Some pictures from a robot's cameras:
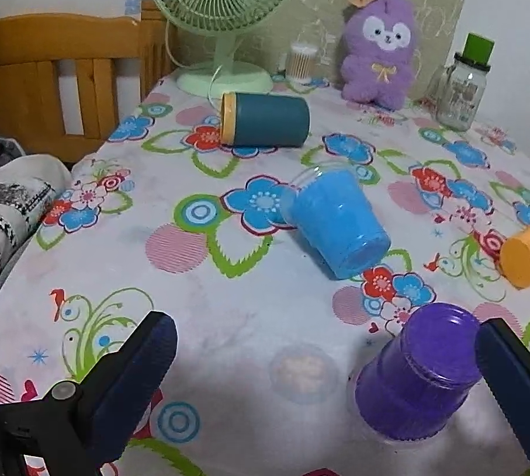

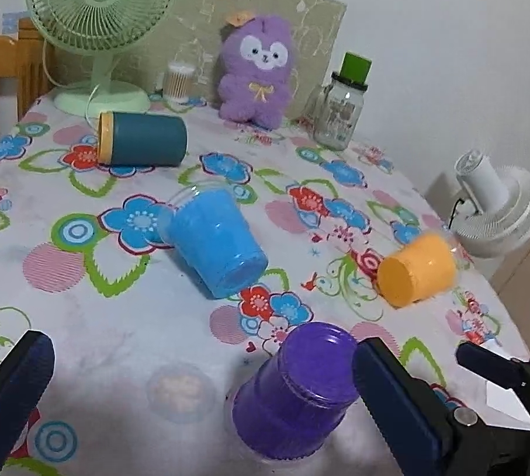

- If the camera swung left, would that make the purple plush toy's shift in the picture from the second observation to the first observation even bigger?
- Yes.
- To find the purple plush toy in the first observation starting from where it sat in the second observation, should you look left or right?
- Right.
